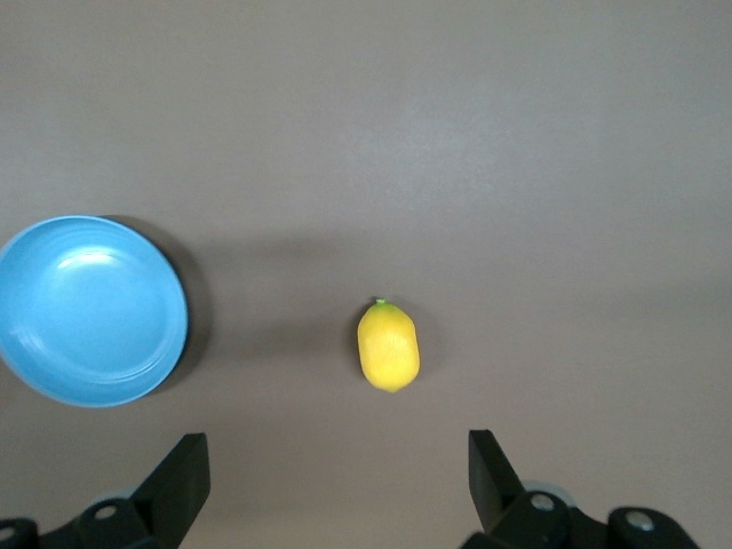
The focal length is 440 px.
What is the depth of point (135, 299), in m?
0.46
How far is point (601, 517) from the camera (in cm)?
51.2
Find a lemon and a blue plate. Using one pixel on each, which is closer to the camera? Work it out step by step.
Lemon: pixel (387, 334), depth ≈ 41.9 cm
Blue plate: pixel (95, 315), depth ≈ 46.5 cm
Depths: 41.9 < 46.5
Answer: lemon
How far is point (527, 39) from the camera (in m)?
0.43
